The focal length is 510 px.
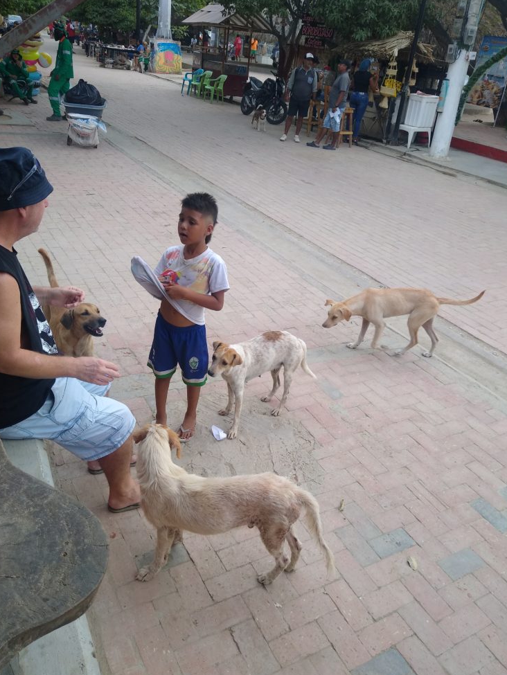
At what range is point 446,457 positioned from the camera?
413 cm

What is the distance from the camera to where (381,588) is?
3.02 m

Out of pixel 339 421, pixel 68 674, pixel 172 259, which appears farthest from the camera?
pixel 339 421

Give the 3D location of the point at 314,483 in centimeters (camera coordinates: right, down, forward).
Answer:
(44, 107, 371)

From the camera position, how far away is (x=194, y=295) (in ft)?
11.2

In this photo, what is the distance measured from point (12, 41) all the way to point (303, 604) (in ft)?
29.0

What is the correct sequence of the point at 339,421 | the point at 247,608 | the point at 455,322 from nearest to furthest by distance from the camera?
the point at 247,608
the point at 339,421
the point at 455,322

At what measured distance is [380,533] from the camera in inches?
133

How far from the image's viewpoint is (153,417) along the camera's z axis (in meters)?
4.13

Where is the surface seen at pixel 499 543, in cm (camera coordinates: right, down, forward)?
(166, 139, 342)

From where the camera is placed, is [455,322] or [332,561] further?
[455,322]

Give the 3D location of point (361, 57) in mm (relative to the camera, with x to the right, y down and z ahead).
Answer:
(3383, -8727, 15958)

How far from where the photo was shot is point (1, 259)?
2224 millimetres

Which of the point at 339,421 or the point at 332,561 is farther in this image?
the point at 339,421

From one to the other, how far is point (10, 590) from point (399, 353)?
15.5 ft

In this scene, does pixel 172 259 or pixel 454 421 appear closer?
pixel 172 259

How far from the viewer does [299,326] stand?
5766 mm

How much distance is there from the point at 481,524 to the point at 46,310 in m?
3.65

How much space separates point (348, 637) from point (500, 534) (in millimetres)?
1437

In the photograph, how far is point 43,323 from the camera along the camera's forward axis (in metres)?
2.80

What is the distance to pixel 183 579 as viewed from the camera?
2.92m

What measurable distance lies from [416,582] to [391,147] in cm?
1590

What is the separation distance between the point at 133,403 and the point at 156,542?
59.2 inches
